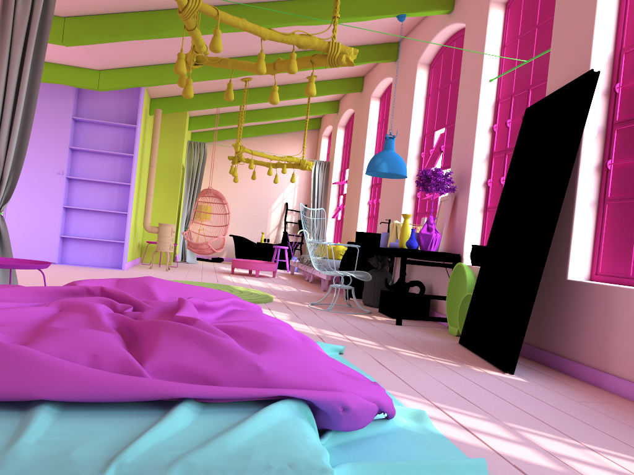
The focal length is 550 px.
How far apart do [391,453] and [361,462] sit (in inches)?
10.2

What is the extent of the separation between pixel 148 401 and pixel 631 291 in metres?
3.16

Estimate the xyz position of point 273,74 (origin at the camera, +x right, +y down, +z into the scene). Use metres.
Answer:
(-0.41, -1.61, 5.21)

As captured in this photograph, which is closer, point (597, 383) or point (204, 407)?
point (204, 407)

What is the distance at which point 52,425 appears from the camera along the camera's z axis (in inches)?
58.8

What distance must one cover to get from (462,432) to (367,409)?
2.14ft

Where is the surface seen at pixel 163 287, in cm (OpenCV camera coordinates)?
(-84, 24, 302)

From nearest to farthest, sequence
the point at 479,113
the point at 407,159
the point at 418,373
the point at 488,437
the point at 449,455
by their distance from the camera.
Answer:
the point at 449,455 → the point at 488,437 → the point at 418,373 → the point at 479,113 → the point at 407,159

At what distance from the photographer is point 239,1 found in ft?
20.6

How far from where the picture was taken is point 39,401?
160 cm

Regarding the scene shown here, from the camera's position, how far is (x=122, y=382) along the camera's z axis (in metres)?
1.63

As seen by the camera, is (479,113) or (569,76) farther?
(479,113)

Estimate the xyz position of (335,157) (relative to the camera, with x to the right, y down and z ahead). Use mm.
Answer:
(425, -2013, 12773)

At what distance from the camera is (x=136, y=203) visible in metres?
9.59

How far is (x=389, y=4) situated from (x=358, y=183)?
4166 millimetres

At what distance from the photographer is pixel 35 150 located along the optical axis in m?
8.52

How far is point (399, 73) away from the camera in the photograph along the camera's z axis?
28.5 feet

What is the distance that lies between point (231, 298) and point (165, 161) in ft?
29.0

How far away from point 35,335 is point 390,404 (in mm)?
1357

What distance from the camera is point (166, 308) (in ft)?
7.83

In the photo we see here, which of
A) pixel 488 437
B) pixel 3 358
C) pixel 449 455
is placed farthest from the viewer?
pixel 488 437

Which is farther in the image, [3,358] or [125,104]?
[125,104]

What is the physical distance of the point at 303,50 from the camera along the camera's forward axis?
8.50 metres
